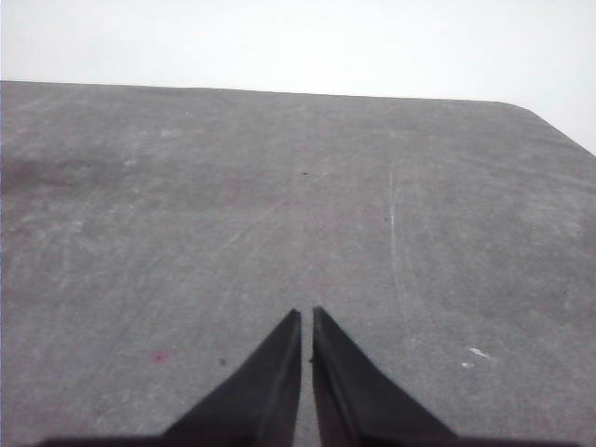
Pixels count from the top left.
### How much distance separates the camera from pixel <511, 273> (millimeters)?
around 333 millimeters

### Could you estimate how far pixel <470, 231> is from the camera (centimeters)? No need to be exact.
around 38 centimeters

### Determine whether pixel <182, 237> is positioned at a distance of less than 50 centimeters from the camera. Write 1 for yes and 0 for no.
1

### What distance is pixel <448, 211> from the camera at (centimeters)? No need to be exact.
around 41 centimeters

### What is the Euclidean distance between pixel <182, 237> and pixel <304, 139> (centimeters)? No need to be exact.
around 25 centimeters

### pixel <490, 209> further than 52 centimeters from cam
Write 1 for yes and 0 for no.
0

